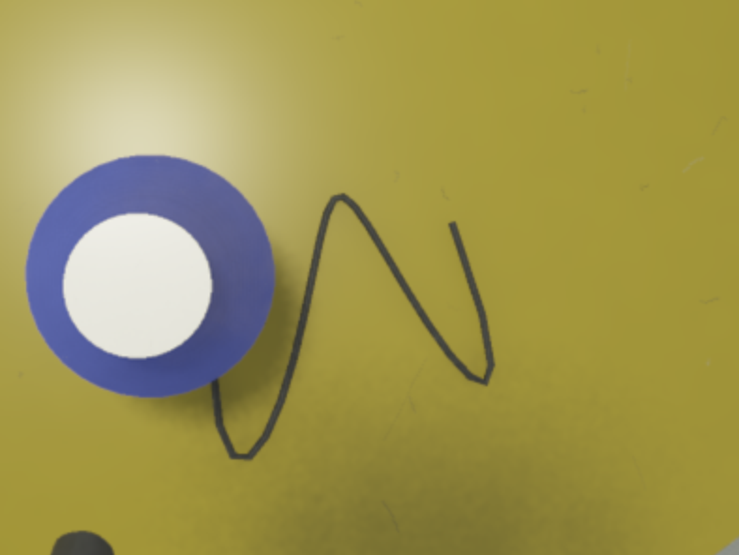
Query: which one is more distant point (220, 417) or the bottle at (150, 276)
A: point (220, 417) B: the bottle at (150, 276)
Result: A
Query: Need to know the nearer one: point (134, 512) or point (85, 182).
A: point (85, 182) B: point (134, 512)
Result: A
Query: How far do you reckon point (482, 366) is from the bottle at (150, 276)?
A: 1.837 m B: 0.438 m C: 0.214 m D: 0.897 m
Result: C
Query: From where this photo was taken, how far away is point (482, 366)?
A: 0.390 m B: 1.372 m C: 0.732 m
Result: A
Query: how far away is point (389, 492) from the camera in this shot
A: 0.386 m B: 0.664 m
Result: A
Query: how far between point (85, 182) and point (389, 492)
A: 0.335 m B: 0.069 m C: 0.117 m D: 0.198 m
Result: D
Query: the camera and point (6, 464) less than 0.8 m apart?
A: No B: Yes
Result: B
Query: How far is point (42, 518) from me, looking through this camera?
A: 0.364 m B: 0.208 m C: 0.637 m
Result: A
